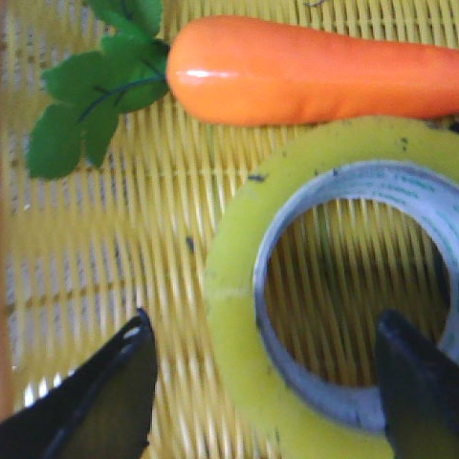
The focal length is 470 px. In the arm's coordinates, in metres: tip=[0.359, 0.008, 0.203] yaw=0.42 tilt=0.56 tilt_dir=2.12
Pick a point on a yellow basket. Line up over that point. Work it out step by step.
Yellow basket: pixel (96, 244)
Where the gripper would land: (269, 339)
Gap right in the picture ≈ -0.069 m
Gap up in the picture ≈ 0.036 m
Picture right, in the arm's axes = (cos(yaw), sin(yaw)) = (cos(0.42), sin(0.42)) = (0.913, 0.408)
Picture up, in the arm's axes = (-sin(yaw), cos(yaw)) = (-0.408, 0.913)
Move = gap right × picture right + gap up × picture up = -0.069 × (0.913, 0.408) + 0.036 × (-0.408, 0.913) = (-0.078, 0.005) m
Target = tip + move = (0.359, 0.008) + (-0.078, 0.005) = (0.281, 0.013) m
Distance to move = √((-0.078)² + 0.005²) = 0.078 m
Lined up to begin with (within 0.02 m)? 0.078 ≥ 0.02, so no
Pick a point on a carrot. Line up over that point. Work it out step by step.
Carrot: pixel (240, 71)
Where the gripper would land: (269, 339)
Gap right in the picture ≈ -0.009 m
Gap up in the picture ≈ 0.098 m
Picture right, in the arm's axes = (cos(yaw), sin(yaw)) = (cos(0.42), sin(0.42)) = (0.913, 0.408)
Picture up, in the arm's axes = (-sin(yaw), cos(yaw)) = (-0.408, 0.913)
Move = gap right × picture right + gap up × picture up = -0.009 × (0.913, 0.408) + 0.098 × (-0.408, 0.913) = (-0.048, 0.086) m
Target = tip + move = (0.359, 0.008) + (-0.048, 0.086) = (0.311, 0.094) m
Distance to move = √((-0.048)² + 0.086²) = 0.098 m
Lined up to begin with (within 0.02 m)? 0.098 ≥ 0.02, so no
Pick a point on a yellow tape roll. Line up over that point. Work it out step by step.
Yellow tape roll: pixel (414, 166)
Where the gripper would land: (269, 339)
Gap right in the picture ≈ 0.050 m
Gap up in the picture ≈ 0.055 m
Picture right, in the arm's axes = (cos(yaw), sin(yaw)) = (cos(0.42), sin(0.42)) = (0.913, 0.408)
Picture up, in the arm's axes = (-sin(yaw), cos(yaw)) = (-0.408, 0.913)
Move = gap right × picture right + gap up × picture up = 0.050 × (0.913, 0.408) + 0.055 × (-0.408, 0.913) = (0.023, 0.071) m
Target = tip + move = (0.359, 0.008) + (0.023, 0.071) = (0.382, 0.079) m
Distance to move = √(0.023² + 0.071²) = 0.075 m
Lined up to begin with (within 0.02 m)? 0.075 ≥ 0.02, so no
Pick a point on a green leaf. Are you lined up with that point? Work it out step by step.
Green leaf: pixel (136, 18)
Where the gripper would land: (269, 339)
Gap right in the picture ≈ -0.050 m
Gap up in the picture ≈ 0.124 m
Picture right, in the arm's axes = (cos(yaw), sin(yaw)) = (cos(0.42), sin(0.42)) = (0.913, 0.408)
Picture up, in the arm's axes = (-sin(yaw), cos(yaw)) = (-0.408, 0.913)
Move = gap right × picture right + gap up × picture up = -0.050 × (0.913, 0.408) + 0.124 × (-0.408, 0.913) = (-0.096, 0.093) m
Target = tip + move = (0.359, 0.008) + (-0.096, 0.093) = (0.263, 0.101) m
Distance to move = √((-0.096)² + 0.093²) = 0.134 m
Lined up (within 0.02 m)? 0.134 ≥ 0.02, so no
